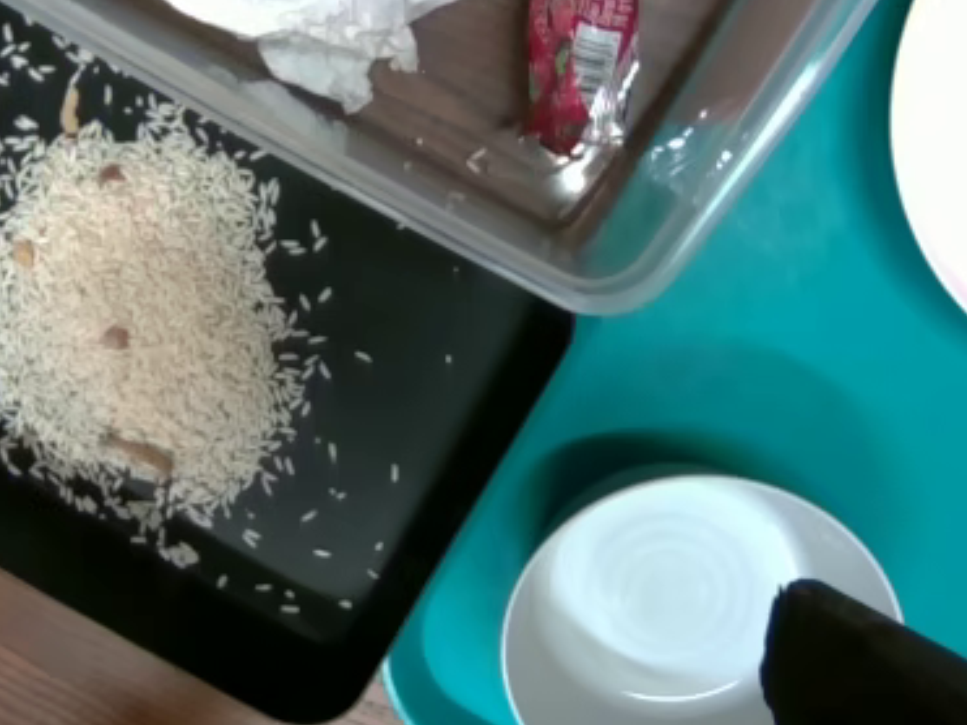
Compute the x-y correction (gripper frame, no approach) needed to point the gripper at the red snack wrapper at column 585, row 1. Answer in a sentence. Shift 0.061 meters to the right and 0.045 meters up.
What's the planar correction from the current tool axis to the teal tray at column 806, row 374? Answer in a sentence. The in-plane displacement from the gripper axis to the teal tray at column 806, row 374 amounts to 0.150 meters to the right and 0.076 meters down.
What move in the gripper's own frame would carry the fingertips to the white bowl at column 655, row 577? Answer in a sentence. In the end effector's own frame, reaching the white bowl at column 655, row 577 takes a move of 0.103 meters to the right, 0.149 meters down and 0.160 meters forward.
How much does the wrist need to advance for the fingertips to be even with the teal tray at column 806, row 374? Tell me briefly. 0.181 meters in the pointing direction.
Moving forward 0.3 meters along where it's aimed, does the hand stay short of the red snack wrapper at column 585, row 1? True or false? false
